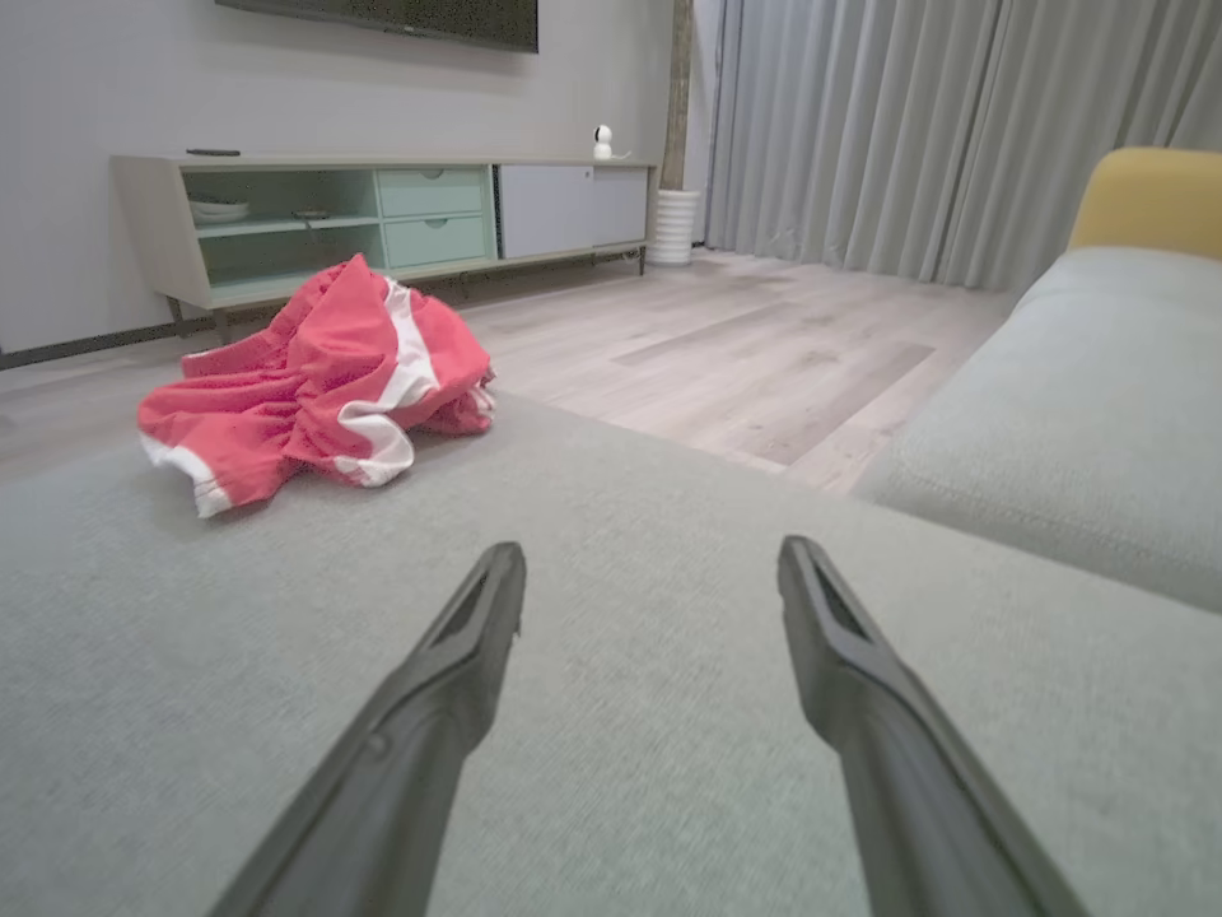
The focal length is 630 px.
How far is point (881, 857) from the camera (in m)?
0.065
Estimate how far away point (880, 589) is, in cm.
29.7
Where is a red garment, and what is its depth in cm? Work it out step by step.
Pixel: (363, 367)
Opposite edges: (180, 469), (461, 320)
Span in the image = sqrt((461 - 180)^2 + (469 - 320)^2) = 318 px
Physical span: about 21.0 cm
Distance from the camera = focal length * physical span / span in the image = 630 * 21.0 / 318 = 41.6 cm
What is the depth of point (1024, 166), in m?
2.994
